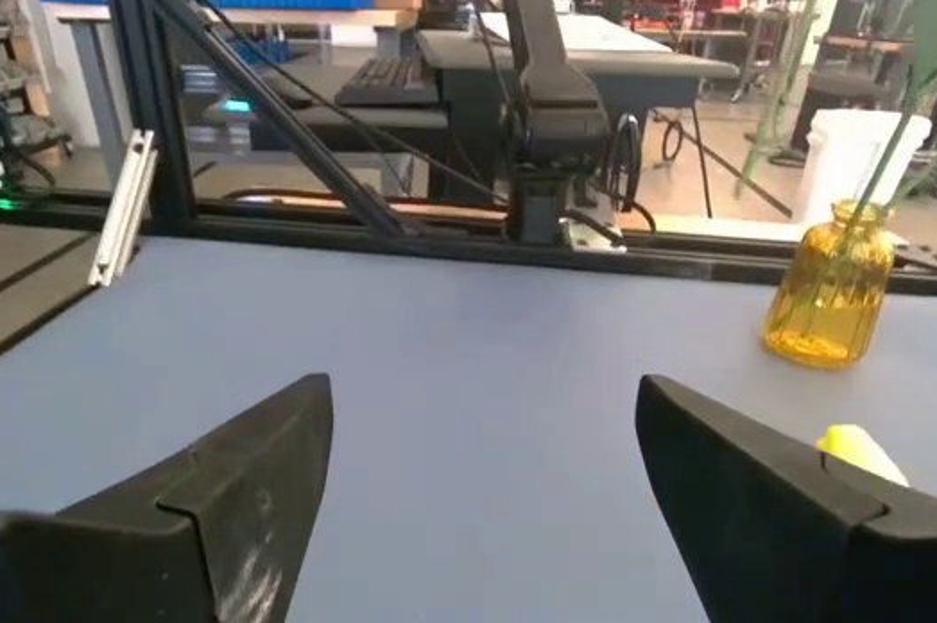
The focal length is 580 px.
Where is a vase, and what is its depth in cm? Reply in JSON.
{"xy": [833, 285], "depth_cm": 38.6}
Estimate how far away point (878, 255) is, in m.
0.372
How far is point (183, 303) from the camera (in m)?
0.460
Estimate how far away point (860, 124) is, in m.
2.587
